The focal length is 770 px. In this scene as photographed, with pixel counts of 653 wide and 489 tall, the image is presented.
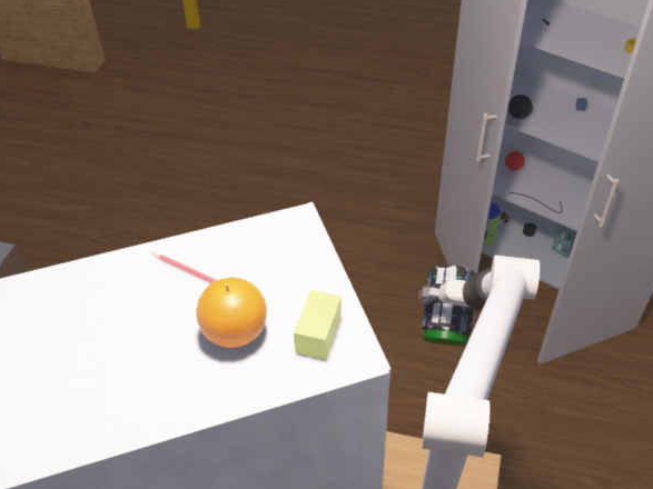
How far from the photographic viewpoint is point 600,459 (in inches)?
86.07

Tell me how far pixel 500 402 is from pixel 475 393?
164.8 cm

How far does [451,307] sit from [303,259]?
15.31 inches

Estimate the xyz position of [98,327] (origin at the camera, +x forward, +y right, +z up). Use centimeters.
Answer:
(90.1, -26.3, -9.6)

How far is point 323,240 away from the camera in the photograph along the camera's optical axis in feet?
3.240

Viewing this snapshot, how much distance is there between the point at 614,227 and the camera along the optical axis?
2.024 meters

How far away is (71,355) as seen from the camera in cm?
87.5

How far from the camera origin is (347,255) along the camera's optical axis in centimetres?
276.0

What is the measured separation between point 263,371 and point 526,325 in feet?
6.002

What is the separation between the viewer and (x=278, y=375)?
33.41 inches

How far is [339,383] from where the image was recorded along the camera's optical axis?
2.751 feet

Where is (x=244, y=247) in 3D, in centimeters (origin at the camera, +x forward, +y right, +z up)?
(98.3, -10.4, -0.4)

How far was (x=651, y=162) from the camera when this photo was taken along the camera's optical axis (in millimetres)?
1884

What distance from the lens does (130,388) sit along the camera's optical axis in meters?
0.842

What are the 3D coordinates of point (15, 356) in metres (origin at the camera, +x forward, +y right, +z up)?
(0.876, -0.349, -0.125)
